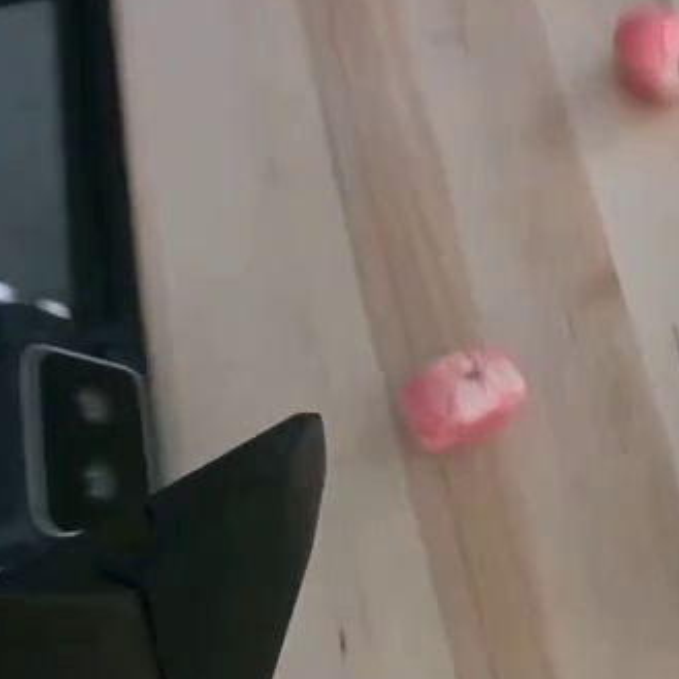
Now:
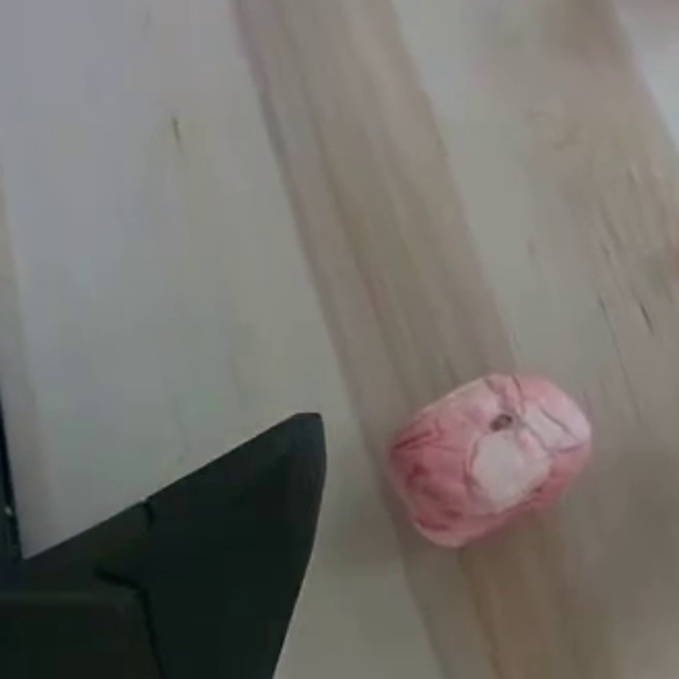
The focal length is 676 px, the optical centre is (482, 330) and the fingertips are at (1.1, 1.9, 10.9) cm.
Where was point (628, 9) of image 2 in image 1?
[581, 124]
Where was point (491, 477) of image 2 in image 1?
[463, 408]
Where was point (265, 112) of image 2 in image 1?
[333, 164]
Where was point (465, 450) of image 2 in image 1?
[448, 391]
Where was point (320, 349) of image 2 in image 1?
[359, 324]
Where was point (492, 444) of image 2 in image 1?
[465, 389]
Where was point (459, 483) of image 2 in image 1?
[442, 412]
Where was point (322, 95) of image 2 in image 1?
[373, 158]
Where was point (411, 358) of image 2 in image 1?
[417, 336]
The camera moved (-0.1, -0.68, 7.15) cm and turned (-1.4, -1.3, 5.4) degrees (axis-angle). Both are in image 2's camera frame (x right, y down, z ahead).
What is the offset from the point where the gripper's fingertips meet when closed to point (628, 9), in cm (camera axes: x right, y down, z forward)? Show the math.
In image 1: (581, 124)
Lens distortion: small
Corrected for the turn = (581, 124) rotated by (1.4, 1.3, -5.4) degrees = (577, 96)
Shift in y = 96 − 9 = 87 px
Pixels from centre = 96 − 330 = -234 px
Depth = (focal length × move down − pixels from centre × move ahead) ÷ shift = (676 × (-0.68) − (-234) × 7.15) ÷ 87 = (-459.68 − (-1673.1)) ÷ 87 = 1213.42 ÷ 87 = 13.9 cm
Right of the camera = (x − centre x) × depth ÷ focal length = (628 − 482) × 13.9 ÷ 676 = 3.0 cm
Down from the camera = (y − centre y) × depth ÷ focal length = (9 − 330) × 13.9 ÷ 676 = -6.6 cm
From the fingertips = (right, down, depth) − fingertips = (3.0, -6.6, 13.9) − (1.1, 1.9, 10.9) = (1.9, -8.5, 3.0) cm
Between the fingers? no
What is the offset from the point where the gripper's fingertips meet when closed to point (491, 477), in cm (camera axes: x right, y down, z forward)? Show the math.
In image 1: (463, 408)
Lens distortion: small
Corrected for the turn = (463, 408) rotated by (1.4, 1.3, -5.4) degrees = (485, 392)
Shift in y = 392 − 477 = -85 px
Pixels from centre = 392 − 330 = 62 px
Depth = (focal length × move down − pixels from centre × move ahead) ÷ shift = (676 × (-0.68) − 62 × 7.15) ÷ (-85) = (-459.68 − 443.3) ÷ (-85) = -902.98 ÷ (-85) = 10.6 cm
Right of the camera = (x − centre x) × depth ÷ focal length = (491 − 482) × 10.6 ÷ 676 = 0.1 cm
Down from the camera = (y − centre y) × depth ÷ focal length = (477 − 330) × 10.6 ÷ 676 = 2.3 cm
From the fingertips = (right, down, depth) − fingertips = (0.1, 2.3, 10.6) − (1.1, 1.9, 10.9) = (-1.0, 0.4, -0.3) cm
Between the fingers? yes
